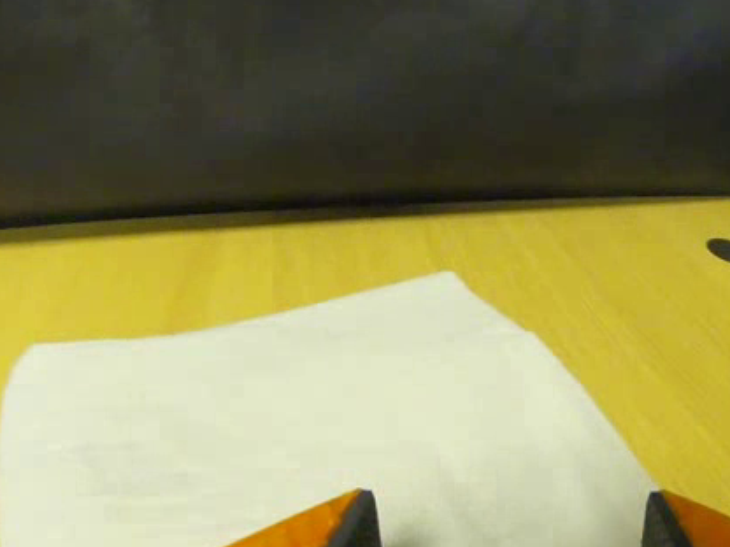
Taking depth into account, what's the distance between pixel <123, 281> and pixel <520, 288>? about 33.3 centimeters
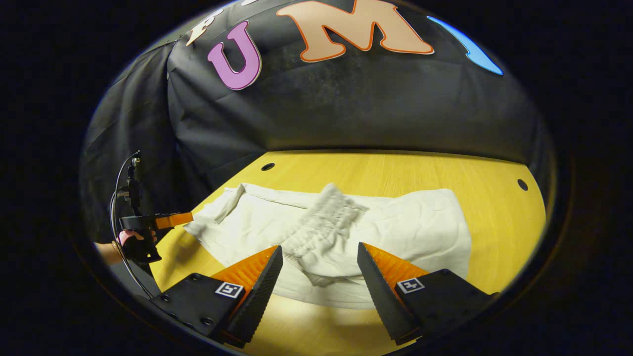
Taking depth into account, what's the distance between pixel <378, 276> and pixel <392, 71>? about 43.5 centimeters
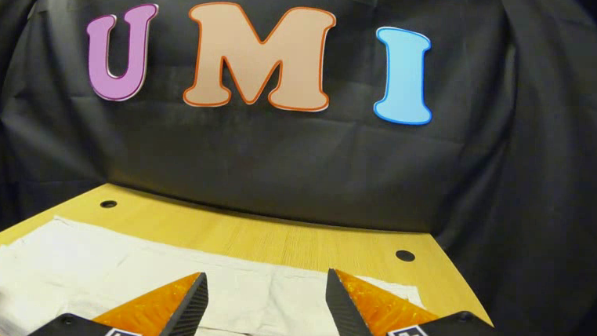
Taking depth into account, what's the distance between the light wooden table at <265, 236> and pixel <105, 156>? about 53.3 centimeters
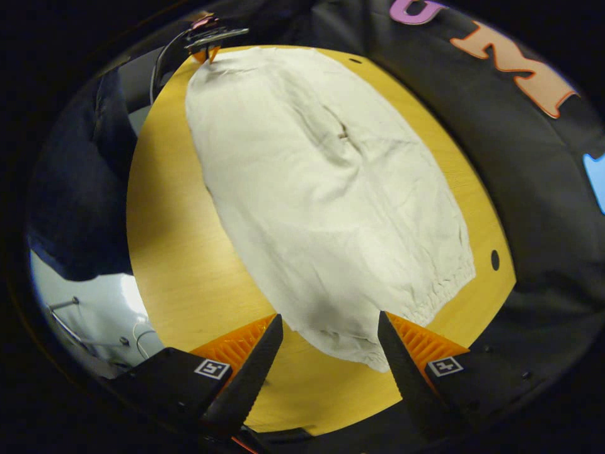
Taking depth into account, what's the distance between the trousers at <329, 208> and the table at <178, 252>? about 17.5 centimeters
